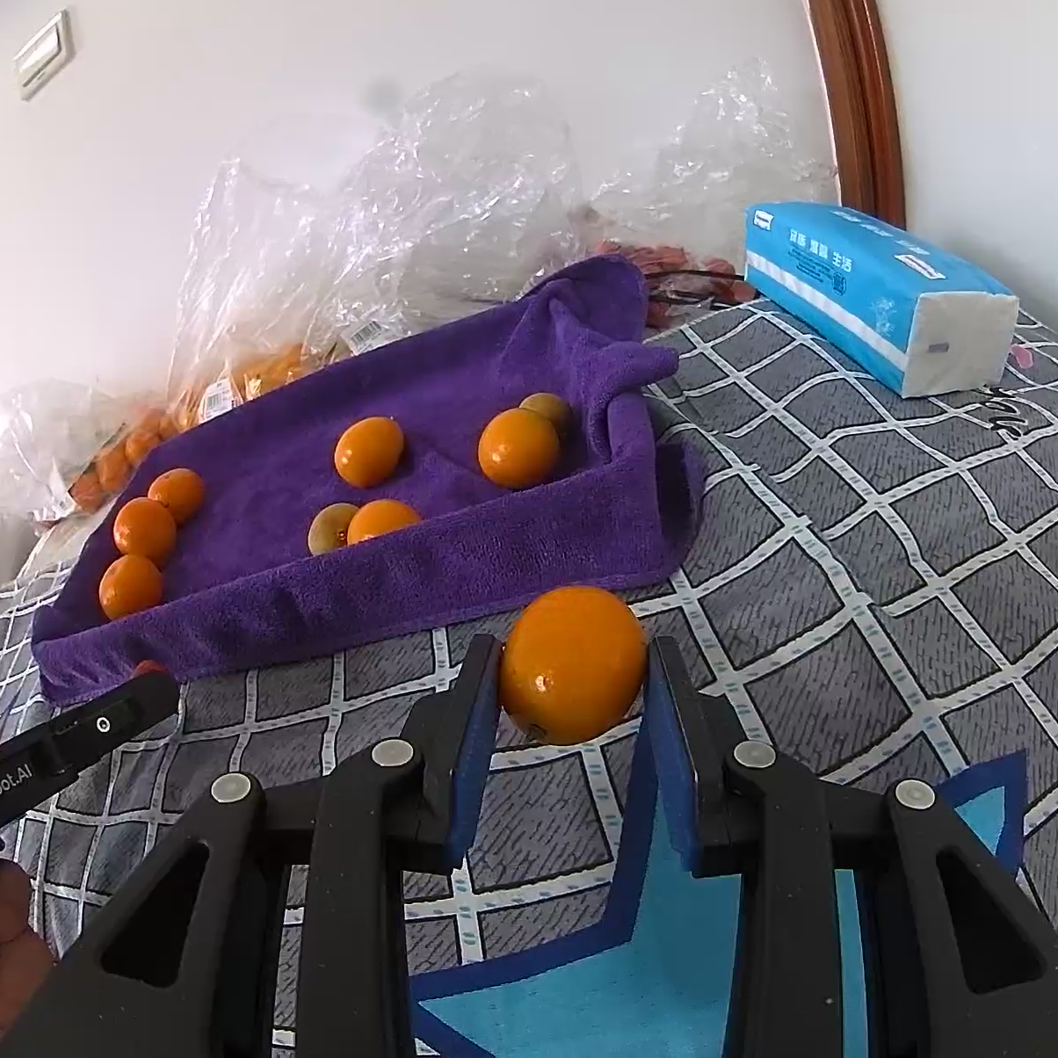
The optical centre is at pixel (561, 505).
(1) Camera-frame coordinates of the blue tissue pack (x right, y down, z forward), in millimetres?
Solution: (147, -83, 184)
